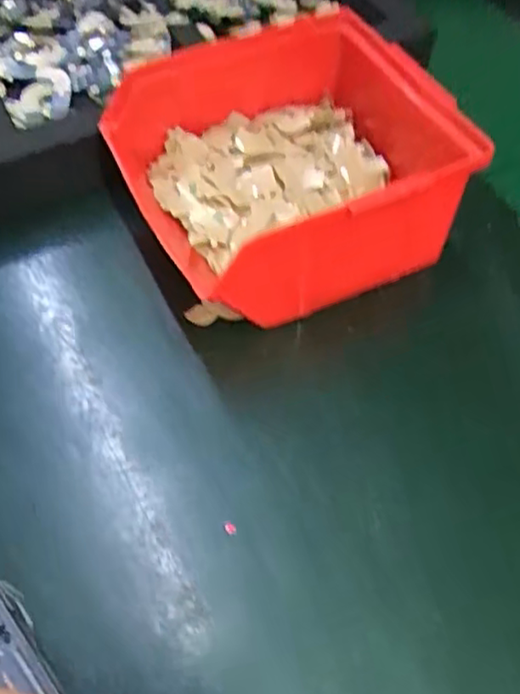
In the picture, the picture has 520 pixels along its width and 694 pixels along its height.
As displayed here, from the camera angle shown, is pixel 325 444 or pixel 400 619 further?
pixel 325 444

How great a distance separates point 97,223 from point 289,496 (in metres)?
0.157

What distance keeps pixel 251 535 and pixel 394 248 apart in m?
0.141

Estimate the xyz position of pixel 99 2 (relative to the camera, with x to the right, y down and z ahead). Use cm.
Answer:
(-10.1, -21.7, 42.9)

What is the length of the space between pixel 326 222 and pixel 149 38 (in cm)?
21.8

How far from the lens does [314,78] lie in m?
0.339

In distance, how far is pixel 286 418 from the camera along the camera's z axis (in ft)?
1.002

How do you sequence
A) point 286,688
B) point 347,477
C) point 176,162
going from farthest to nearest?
point 176,162, point 347,477, point 286,688

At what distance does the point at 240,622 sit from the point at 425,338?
151 mm

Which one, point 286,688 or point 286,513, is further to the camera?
point 286,513

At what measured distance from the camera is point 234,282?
10.18 inches

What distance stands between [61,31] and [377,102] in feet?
0.660

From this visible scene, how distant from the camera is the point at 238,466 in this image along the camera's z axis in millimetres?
306

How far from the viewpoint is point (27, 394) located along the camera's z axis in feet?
1.102

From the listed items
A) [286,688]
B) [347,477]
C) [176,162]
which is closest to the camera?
[286,688]

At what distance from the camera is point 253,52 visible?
12.10 inches

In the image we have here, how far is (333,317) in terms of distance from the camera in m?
0.309

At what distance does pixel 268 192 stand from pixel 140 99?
73 mm

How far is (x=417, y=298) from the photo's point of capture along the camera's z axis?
0.313 m

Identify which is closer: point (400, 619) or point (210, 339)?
point (400, 619)

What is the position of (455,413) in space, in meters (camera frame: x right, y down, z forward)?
(0.087, 0.030, 0.299)

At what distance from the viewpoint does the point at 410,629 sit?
26.3 cm

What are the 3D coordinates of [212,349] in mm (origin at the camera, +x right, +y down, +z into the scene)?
(-22, 1, 309)
